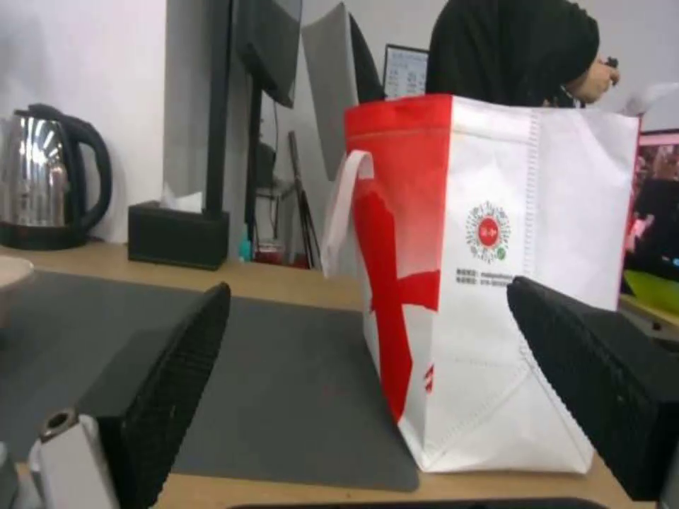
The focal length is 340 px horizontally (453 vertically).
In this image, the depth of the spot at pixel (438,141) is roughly 32.6 centimetres.
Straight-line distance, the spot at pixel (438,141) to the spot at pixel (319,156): 273.2 centimetres.
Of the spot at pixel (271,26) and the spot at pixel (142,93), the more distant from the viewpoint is the spot at pixel (271,26).
